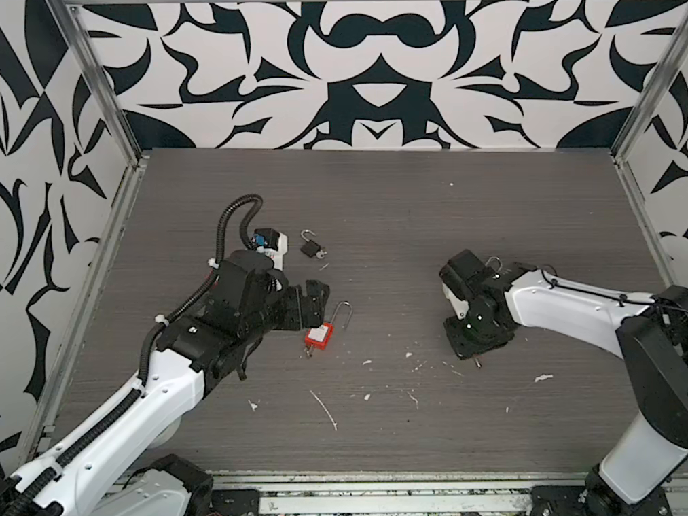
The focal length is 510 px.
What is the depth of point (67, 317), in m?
1.019
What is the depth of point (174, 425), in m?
0.823
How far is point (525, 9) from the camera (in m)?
1.017
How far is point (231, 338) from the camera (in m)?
0.590
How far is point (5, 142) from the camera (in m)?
0.846
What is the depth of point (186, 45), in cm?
107.5
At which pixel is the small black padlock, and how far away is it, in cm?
(310, 247), 106.6 cm
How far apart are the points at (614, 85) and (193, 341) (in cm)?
104.4
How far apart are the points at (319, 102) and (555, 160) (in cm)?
59.9
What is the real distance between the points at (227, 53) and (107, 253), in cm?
49.9
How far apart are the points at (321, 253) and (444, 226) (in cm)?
29.8
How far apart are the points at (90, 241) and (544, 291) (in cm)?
92.7
